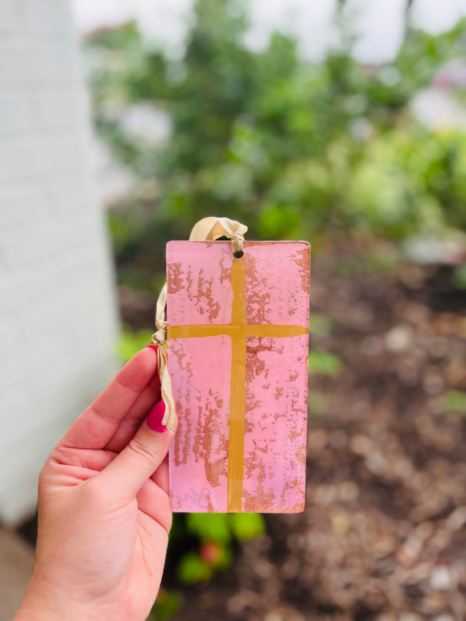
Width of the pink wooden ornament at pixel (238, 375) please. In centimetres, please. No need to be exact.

8 cm

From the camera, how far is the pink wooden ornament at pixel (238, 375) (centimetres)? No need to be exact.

33 cm

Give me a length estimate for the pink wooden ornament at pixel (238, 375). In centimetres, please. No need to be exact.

15 cm

